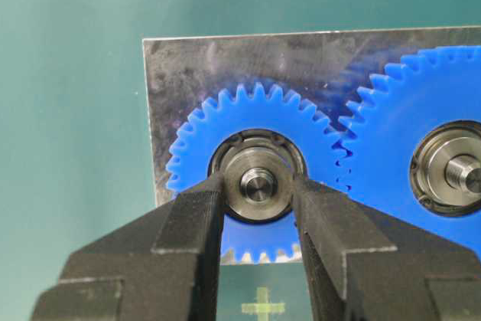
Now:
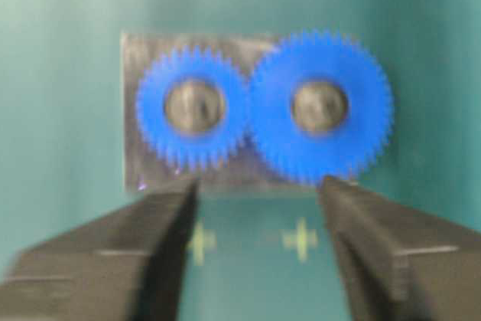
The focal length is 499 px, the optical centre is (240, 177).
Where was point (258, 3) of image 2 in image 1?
out of view
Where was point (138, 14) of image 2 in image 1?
out of view
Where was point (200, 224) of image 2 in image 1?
[265, 285]
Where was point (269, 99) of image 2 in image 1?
[378, 162]
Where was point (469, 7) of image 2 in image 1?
out of view
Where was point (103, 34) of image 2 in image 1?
[118, 29]
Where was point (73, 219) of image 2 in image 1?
hidden
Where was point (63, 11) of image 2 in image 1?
out of view
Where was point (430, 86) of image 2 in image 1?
out of view
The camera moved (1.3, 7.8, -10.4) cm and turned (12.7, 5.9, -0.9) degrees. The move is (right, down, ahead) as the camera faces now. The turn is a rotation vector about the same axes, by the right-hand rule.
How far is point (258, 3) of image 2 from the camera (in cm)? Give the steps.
Same point in image 1: out of view, so can't triangulate
Depth by eye ≈ 34.1 cm
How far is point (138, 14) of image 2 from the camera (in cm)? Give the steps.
Same point in image 1: out of view, so can't triangulate
Depth by eye ≈ 33.3 cm
